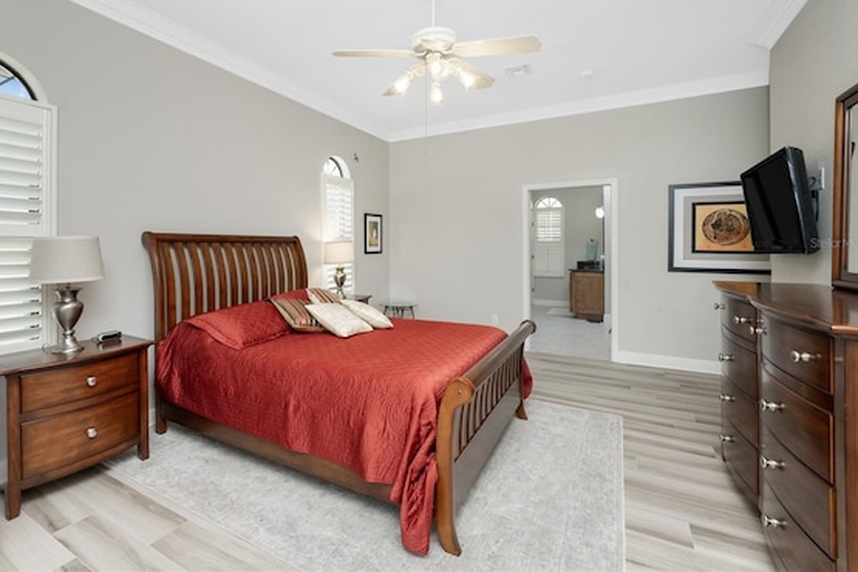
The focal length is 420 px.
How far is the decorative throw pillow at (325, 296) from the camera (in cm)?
373.7
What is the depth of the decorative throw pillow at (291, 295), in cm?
365.4
